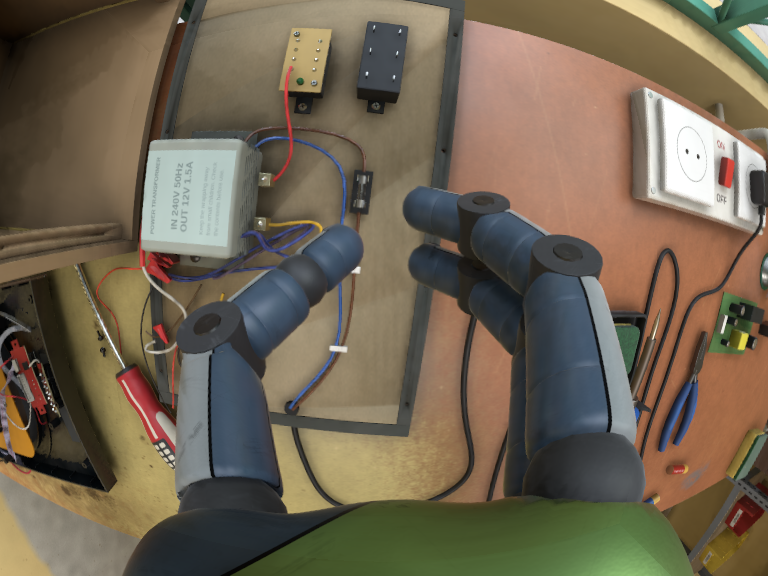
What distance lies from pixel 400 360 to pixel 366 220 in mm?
99

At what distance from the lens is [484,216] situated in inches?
3.63

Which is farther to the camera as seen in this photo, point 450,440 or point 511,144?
point 450,440

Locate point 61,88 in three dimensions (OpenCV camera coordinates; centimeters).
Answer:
(-28.0, -17.3, 17.2)

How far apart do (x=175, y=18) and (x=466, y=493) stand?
0.486 m

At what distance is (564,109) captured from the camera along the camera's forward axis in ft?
0.741

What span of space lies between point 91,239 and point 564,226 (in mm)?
341

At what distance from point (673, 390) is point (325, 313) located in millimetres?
391

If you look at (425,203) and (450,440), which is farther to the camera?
(450,440)

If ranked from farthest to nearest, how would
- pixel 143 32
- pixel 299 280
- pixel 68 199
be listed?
pixel 68 199
pixel 143 32
pixel 299 280

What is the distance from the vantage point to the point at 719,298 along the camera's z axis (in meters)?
0.274

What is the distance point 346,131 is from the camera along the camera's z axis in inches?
8.17

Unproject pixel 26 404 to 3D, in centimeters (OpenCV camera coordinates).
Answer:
(-38.6, 12.6, 21.7)

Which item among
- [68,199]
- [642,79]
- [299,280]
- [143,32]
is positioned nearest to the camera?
[299,280]

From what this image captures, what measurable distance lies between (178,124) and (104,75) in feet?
0.322

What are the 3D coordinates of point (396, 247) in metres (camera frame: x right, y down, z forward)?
(0.008, -0.026, 0.225)

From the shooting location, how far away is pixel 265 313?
90mm

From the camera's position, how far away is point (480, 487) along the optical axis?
29.0 centimetres

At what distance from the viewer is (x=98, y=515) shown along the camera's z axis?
281 mm

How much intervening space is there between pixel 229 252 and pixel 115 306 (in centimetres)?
15.8

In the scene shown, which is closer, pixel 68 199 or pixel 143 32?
pixel 143 32

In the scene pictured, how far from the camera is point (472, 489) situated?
29.0 centimetres

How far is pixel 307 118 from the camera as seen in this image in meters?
0.204
